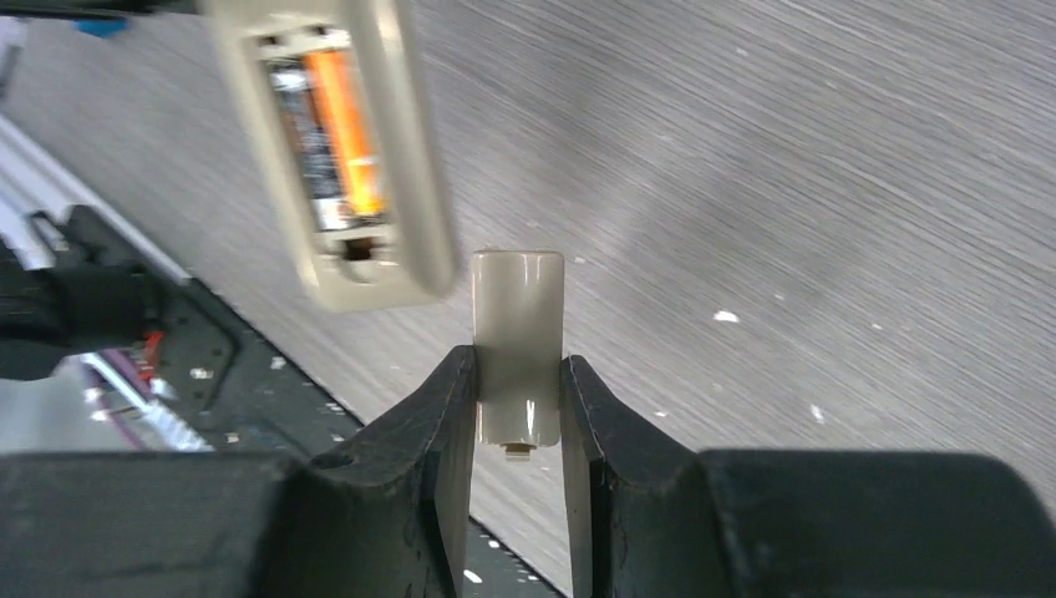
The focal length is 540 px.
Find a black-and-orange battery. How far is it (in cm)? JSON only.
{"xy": [309, 75], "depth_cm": 13.3}
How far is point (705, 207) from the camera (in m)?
0.276
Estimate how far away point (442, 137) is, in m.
0.323
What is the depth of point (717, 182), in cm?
27.3
